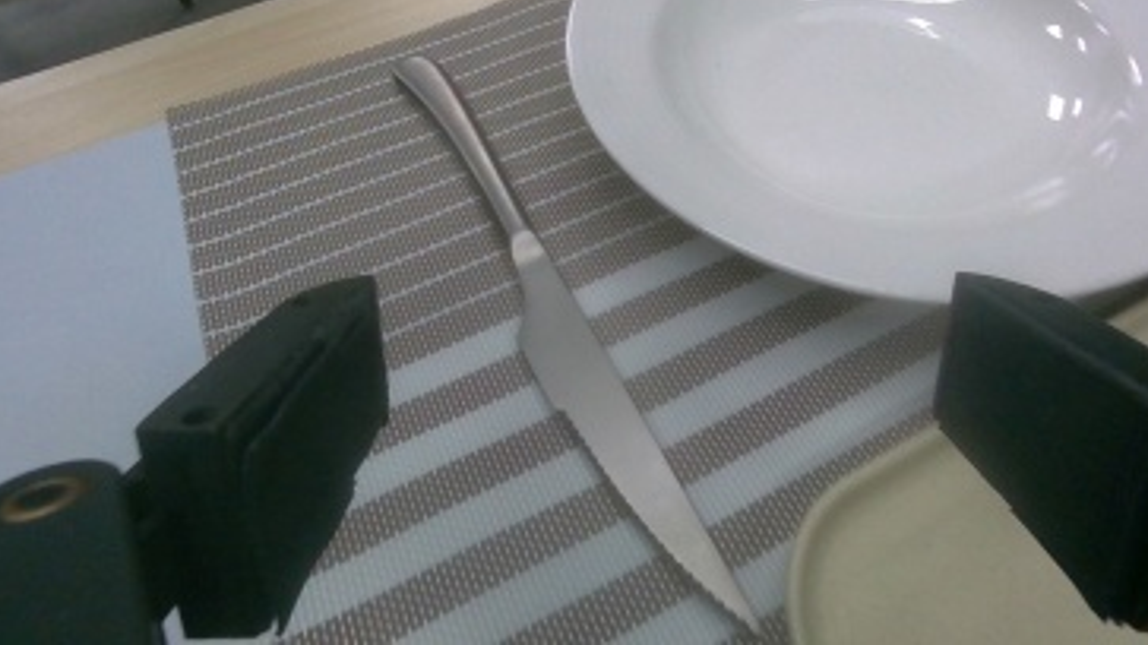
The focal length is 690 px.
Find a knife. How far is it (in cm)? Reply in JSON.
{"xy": [574, 368], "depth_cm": 19.5}
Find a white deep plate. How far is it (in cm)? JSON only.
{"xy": [921, 86], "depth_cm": 24.7}
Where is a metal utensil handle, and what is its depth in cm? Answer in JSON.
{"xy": [419, 74], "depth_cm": 26.5}
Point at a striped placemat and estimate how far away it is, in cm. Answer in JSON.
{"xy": [488, 548], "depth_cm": 17.0}
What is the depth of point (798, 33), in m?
0.264
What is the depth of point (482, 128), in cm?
25.6
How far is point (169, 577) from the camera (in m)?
0.061
